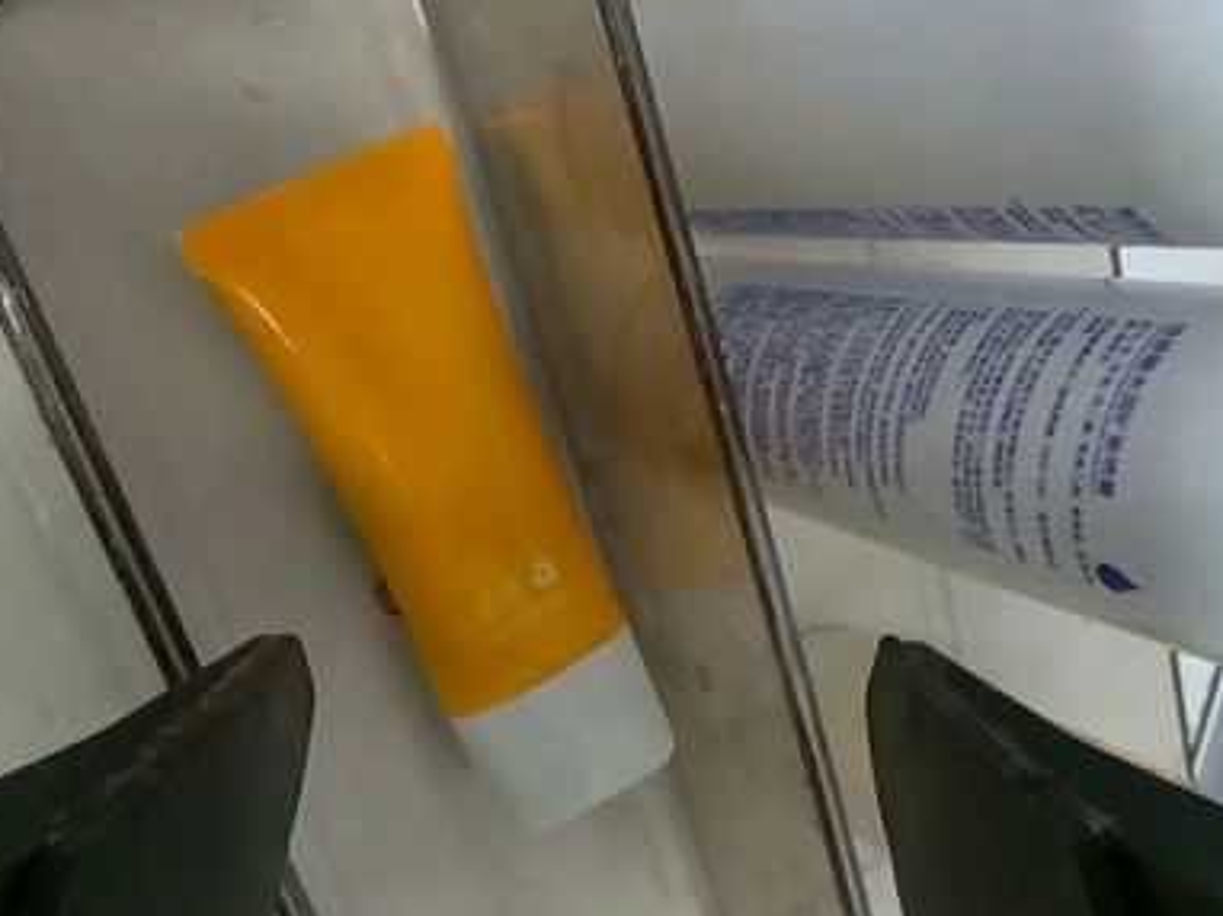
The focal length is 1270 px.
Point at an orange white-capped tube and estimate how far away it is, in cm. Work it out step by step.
Pixel: (427, 482)
Edge pixels: (306, 176), (575, 818)
Size in the image = √((575 - 306)² + (818 - 176)²) = 696 px
Real size ≈ 11.6 cm
Depth = focal length × real size / size in the image = 1270 × 11.6 / 696 = 21.2 cm
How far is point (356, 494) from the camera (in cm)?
20.0
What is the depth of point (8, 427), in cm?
18.8
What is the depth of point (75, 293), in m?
0.188
